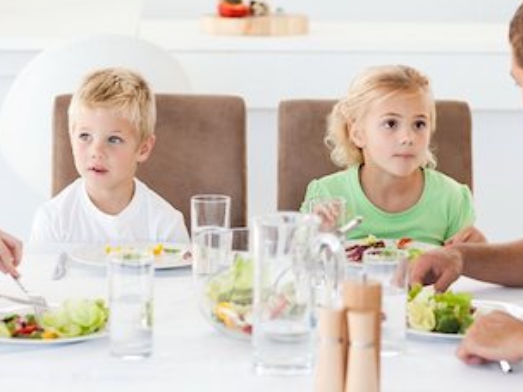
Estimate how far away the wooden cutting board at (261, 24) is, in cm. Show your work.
Opposite edges: (203, 24), (308, 24)
Physical span ~ 30.3 cm
Apparent span = 308 - 203 = 105 px
Focal length ~ 1400 px
Distance from the camera = focal length * physical span / apparent span = 1400 * 30.3 / 105 = 404.0 cm
